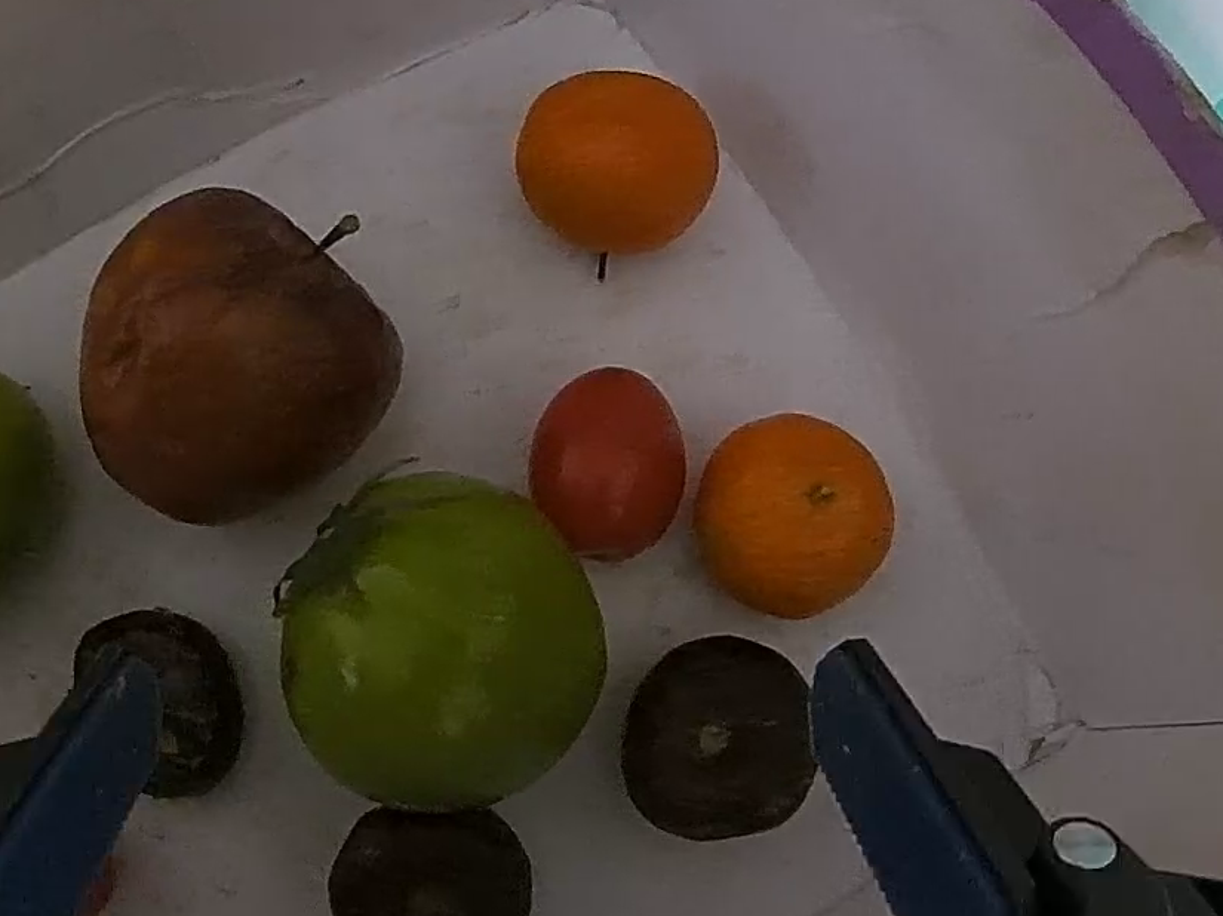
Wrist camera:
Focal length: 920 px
Q1. Could the gripper sweep through the whole left half of the photo and hit the dark round fruit at [427, 894]?
A1. Yes

Q2. If this shot were displayed unmirrored, unlike a selfie preview, is the dark round fruit at [427, 894] on the left or right of the brown fruit at [239, 365]?
A2. Right

